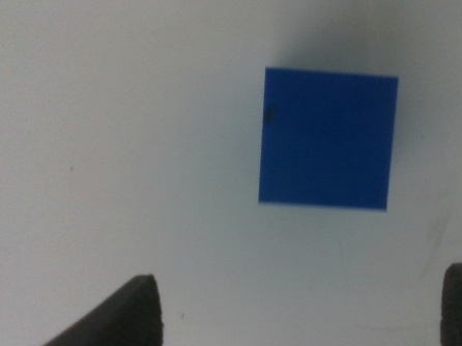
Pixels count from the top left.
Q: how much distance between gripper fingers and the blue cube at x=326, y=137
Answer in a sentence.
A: Right now, the blue cube at x=326, y=137 is 70 millimeters from the gripper tips.
